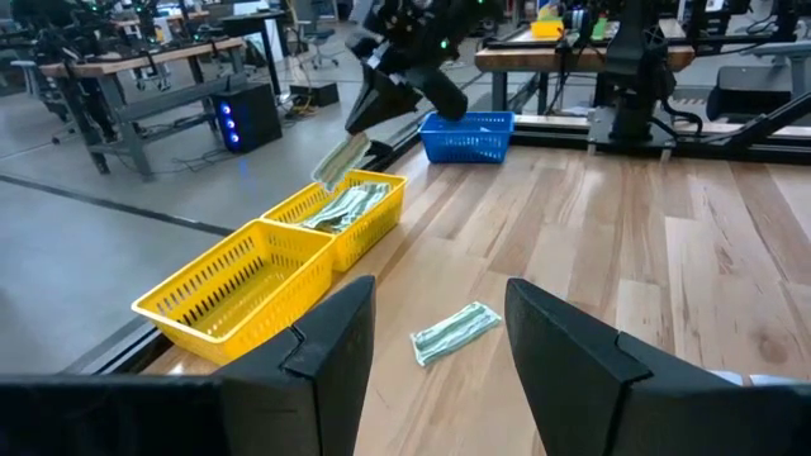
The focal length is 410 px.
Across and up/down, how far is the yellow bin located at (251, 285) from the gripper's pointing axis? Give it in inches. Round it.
7 inches to the left, 6 inches down.

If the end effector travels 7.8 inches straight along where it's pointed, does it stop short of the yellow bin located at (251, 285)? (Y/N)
Y.

